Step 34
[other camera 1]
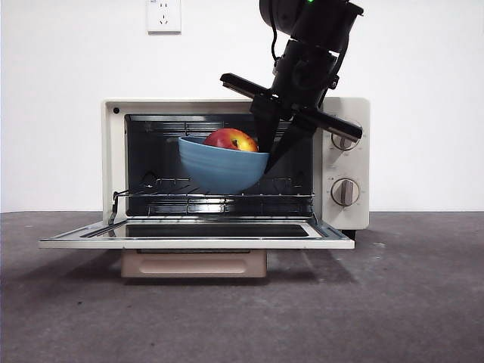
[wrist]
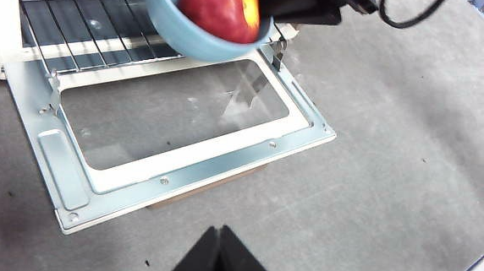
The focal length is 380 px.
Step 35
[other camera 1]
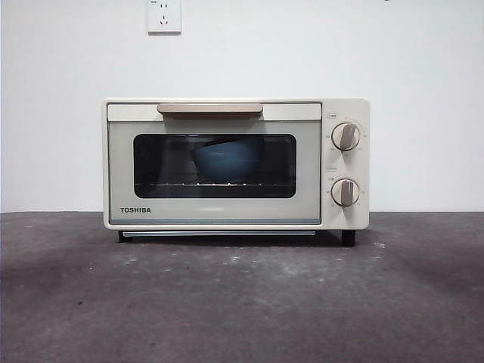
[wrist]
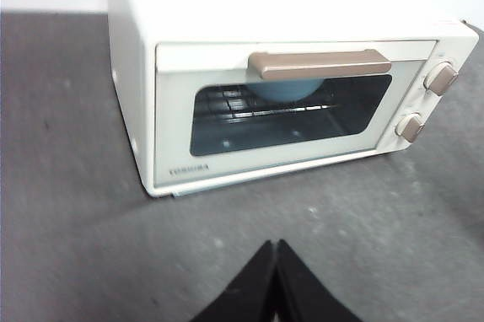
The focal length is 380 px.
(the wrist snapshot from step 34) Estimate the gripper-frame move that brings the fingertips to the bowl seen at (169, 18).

4.4 centimetres to the left, 5.6 centimetres up, 24.1 centimetres forward.

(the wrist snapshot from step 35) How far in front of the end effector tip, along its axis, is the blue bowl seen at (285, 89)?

29.8 centimetres.

